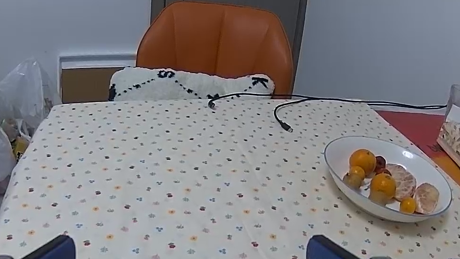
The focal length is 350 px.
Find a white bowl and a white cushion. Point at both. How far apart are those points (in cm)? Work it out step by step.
White bowl: at (338, 151), depth ≈ 50.8 cm
White cushion: at (192, 85), depth ≈ 100.4 cm
Difference across the image ≈ 30.0 cm
Depth difference = 100.4 - 50.8 = 49.6 cm
Distance = √(difference across the image² + depth difference²) = √(30.0² + 49.6²) = 58.0 cm
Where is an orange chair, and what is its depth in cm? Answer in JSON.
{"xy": [215, 37], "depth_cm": 108.1}
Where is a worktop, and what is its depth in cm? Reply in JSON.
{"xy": [149, 179], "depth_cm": 46.3}
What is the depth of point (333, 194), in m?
0.461
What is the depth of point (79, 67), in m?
1.717
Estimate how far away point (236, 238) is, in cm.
37.8
